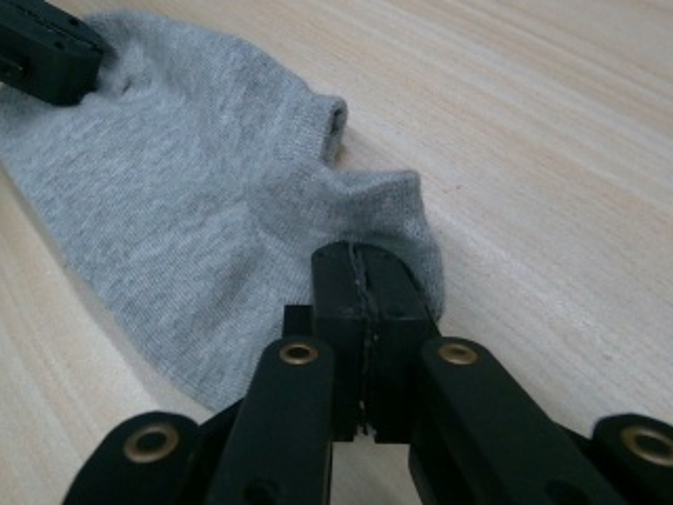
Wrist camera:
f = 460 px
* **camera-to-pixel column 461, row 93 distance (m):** 0.143
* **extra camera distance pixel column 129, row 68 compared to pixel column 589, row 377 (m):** 0.049
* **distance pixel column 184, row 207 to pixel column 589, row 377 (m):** 0.107
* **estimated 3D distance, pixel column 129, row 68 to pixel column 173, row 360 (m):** 0.112
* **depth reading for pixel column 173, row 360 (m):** 0.095
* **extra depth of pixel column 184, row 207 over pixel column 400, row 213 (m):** 0.027
